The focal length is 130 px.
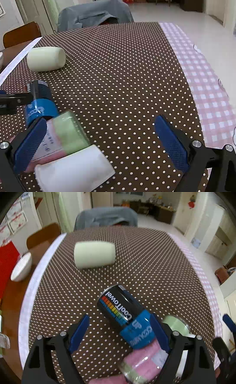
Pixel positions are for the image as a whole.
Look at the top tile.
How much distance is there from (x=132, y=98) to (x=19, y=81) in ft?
1.202

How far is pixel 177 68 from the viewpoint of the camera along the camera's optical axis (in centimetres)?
30.7

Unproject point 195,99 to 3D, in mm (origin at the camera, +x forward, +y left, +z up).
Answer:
(243, -159, -12)

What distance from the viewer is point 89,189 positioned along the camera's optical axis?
13.5 cm

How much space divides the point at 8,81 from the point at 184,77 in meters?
0.555

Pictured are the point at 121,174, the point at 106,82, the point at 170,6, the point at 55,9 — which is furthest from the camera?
the point at 170,6

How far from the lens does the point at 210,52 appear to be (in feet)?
4.865

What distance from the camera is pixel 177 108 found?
9.36 inches

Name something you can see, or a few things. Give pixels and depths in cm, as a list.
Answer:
- white cup (74,175): 13.1 cm

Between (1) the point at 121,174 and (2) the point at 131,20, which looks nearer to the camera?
(1) the point at 121,174

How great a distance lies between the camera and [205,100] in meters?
0.237

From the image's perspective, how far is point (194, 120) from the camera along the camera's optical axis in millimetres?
215

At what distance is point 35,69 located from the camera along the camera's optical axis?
1.124 feet

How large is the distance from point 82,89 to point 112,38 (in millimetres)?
256

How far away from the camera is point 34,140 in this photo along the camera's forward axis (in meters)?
0.083

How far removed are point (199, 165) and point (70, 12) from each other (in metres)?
0.954

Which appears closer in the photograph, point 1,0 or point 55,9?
point 1,0

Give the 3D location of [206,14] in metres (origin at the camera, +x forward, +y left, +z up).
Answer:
(2.537, -2.496, 2.014)
